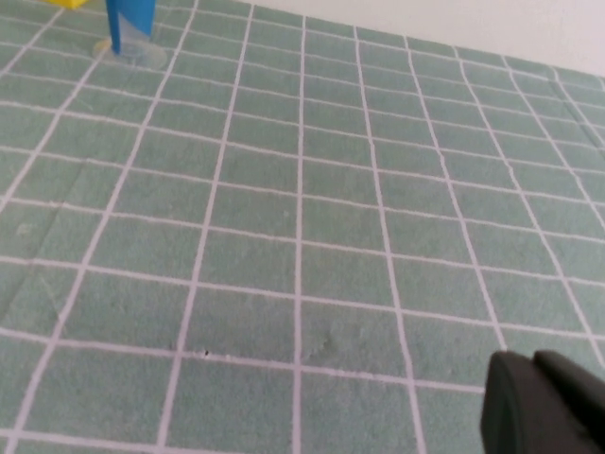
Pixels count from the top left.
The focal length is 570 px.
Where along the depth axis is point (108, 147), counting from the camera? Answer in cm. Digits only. 33.0
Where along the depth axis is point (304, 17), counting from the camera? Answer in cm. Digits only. 55.2
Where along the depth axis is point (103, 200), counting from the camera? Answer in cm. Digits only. 29.5
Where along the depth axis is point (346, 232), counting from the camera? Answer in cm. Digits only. 31.3
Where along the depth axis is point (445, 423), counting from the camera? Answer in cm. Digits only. 23.1
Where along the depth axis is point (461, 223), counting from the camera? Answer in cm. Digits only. 33.9
